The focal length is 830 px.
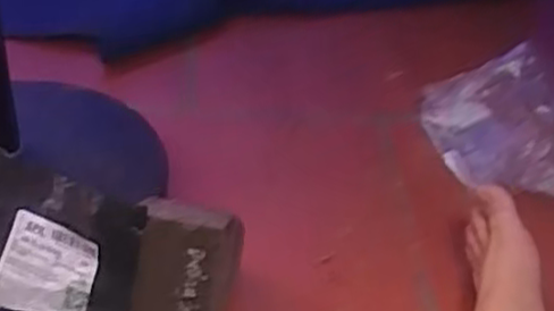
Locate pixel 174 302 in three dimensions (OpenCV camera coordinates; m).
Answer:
(-0.071, 0.101, 0.568)

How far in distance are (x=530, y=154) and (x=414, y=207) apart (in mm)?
115

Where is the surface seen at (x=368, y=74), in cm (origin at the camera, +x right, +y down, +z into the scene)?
(9.9, -8.8, 90.1)

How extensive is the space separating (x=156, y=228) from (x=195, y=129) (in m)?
0.280

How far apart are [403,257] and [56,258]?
29.5cm

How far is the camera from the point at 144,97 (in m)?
0.868

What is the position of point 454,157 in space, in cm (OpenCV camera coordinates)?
(17.5, 0.2, 81.2)

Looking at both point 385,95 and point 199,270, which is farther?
point 385,95

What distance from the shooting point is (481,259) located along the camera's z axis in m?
0.648

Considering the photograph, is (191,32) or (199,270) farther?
(191,32)

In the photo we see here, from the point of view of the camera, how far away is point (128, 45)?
912 mm

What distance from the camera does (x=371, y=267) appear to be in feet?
2.303

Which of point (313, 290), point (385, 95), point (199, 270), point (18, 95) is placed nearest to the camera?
point (199, 270)

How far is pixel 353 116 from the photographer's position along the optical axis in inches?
33.72

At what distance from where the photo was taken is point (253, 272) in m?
0.693

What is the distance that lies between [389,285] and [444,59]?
1.065ft

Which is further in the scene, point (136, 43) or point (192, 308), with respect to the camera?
point (136, 43)

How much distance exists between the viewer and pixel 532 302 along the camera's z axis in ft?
1.936

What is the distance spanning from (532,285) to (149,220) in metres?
0.281

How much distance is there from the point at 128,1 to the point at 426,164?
20.93 inches

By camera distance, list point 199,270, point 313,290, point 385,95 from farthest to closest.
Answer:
1. point 385,95
2. point 313,290
3. point 199,270

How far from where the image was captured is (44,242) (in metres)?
0.585

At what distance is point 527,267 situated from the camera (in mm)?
609
